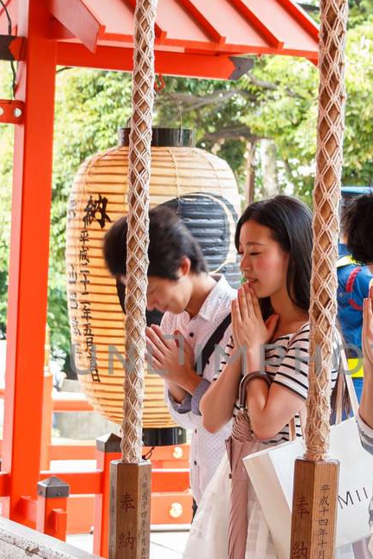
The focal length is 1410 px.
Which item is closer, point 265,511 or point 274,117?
point 265,511

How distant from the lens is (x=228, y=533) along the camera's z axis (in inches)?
130

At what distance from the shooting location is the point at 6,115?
5.22 metres

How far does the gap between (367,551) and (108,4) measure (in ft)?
8.34

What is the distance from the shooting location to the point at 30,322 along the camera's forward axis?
536cm

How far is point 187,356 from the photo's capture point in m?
3.66

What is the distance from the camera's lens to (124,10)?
5154 mm

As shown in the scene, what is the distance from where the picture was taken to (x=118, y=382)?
5.35 meters

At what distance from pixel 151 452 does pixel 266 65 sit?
854 centimetres

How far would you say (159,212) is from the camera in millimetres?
3696

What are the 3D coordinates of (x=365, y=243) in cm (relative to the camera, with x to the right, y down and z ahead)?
(36, -7, 285)

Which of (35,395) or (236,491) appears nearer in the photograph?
(236,491)

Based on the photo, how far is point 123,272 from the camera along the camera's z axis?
3.38 metres

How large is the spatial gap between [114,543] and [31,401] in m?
3.20

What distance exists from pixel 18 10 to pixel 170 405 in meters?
2.34

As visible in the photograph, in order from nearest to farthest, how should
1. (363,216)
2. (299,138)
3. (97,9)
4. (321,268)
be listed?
(321,268) → (363,216) → (97,9) → (299,138)

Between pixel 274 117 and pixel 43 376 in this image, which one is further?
pixel 274 117

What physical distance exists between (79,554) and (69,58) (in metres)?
3.60

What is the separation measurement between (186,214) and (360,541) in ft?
6.77

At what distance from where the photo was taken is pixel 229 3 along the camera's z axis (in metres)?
5.56

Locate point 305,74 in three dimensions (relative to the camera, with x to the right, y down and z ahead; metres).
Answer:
(1.13, -1.94, 13.47)

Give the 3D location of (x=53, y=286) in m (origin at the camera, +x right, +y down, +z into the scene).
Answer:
(-1.66, 0.10, 17.72)

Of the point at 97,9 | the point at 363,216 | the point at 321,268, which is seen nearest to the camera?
the point at 321,268
